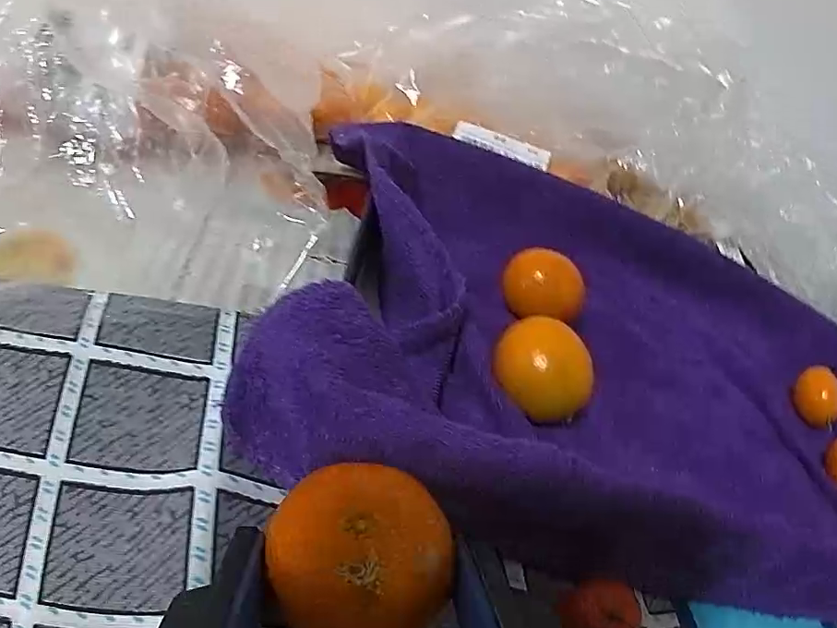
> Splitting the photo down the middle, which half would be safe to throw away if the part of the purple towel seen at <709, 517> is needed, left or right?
Left
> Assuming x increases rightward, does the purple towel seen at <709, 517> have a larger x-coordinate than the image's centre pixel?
Yes
